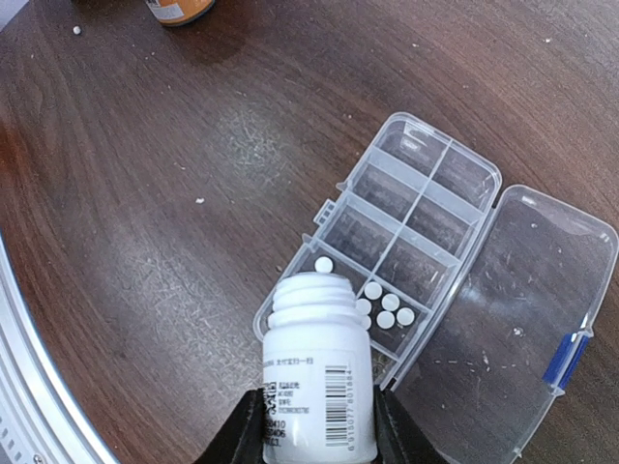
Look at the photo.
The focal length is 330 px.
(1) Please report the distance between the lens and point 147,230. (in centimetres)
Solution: I'd say 17.0 cm.
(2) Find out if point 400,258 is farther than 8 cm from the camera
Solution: yes
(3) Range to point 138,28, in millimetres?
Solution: Point 138,28 sits about 211 mm away.
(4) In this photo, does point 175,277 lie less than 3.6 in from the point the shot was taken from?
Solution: no
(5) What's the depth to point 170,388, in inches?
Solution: The depth is 5.9 in.
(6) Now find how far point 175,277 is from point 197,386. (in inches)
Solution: 2.3 in
